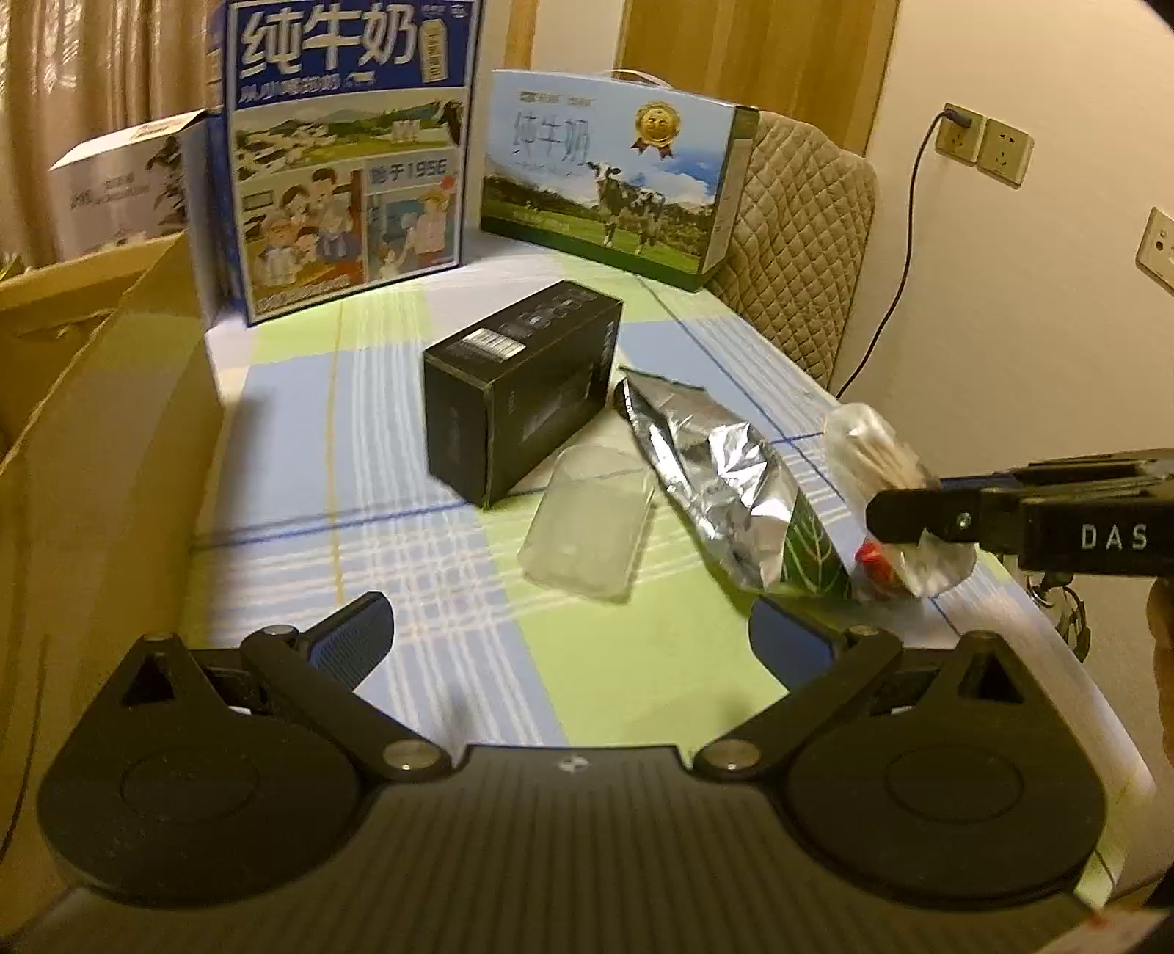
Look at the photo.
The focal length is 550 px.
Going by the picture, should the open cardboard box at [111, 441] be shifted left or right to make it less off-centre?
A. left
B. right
B. right
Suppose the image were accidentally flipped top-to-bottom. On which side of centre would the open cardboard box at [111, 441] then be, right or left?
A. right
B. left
B. left
